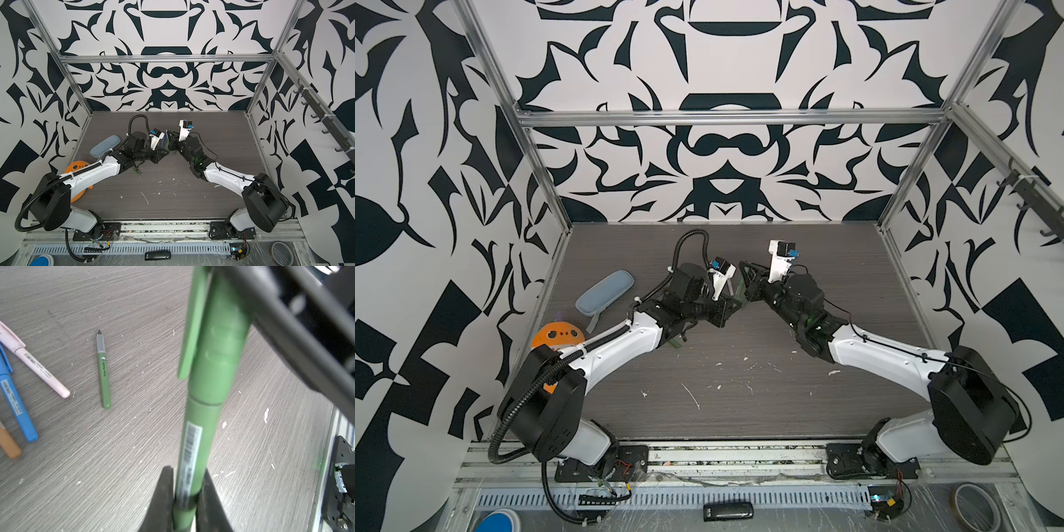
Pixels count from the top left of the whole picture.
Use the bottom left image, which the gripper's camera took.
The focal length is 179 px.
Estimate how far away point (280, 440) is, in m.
0.364
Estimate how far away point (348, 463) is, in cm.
39.4
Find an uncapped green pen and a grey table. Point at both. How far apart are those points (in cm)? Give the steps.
Uncapped green pen: at (104, 378), depth: about 26.6 cm
Grey table: at (114, 471), depth: about 22.3 cm
Gap in the image plane: about 11.4 cm
Depth gap = 26.6 - 22.3 = 4.3 cm
Distance = sqrt(gap in the image plane^2 + depth gap^2) = sqrt(11.4^2 + 4.3^2) = 12.2 cm
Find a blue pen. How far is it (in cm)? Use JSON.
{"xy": [9, 391], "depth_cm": 20.9}
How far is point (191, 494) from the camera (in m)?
0.071
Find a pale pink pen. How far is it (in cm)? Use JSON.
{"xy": [31, 361], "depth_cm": 23.3}
